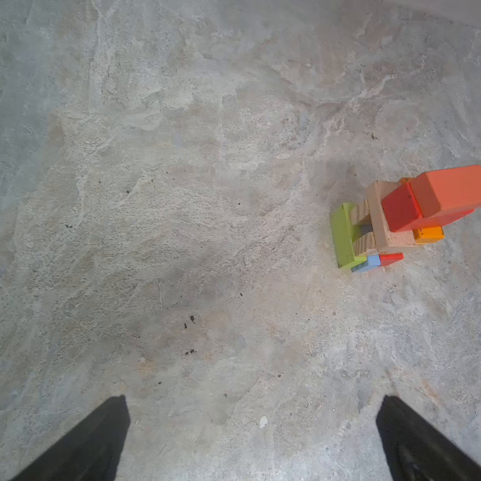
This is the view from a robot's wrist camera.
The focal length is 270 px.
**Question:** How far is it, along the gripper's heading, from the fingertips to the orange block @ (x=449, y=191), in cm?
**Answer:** 13.2 cm

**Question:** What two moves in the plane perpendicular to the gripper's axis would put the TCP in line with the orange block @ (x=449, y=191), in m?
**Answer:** Right: 0.146 m, up: 0.039 m

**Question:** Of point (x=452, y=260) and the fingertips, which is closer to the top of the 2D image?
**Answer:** Point (x=452, y=260)

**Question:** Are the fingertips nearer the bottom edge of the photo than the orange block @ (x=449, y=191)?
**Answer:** Yes

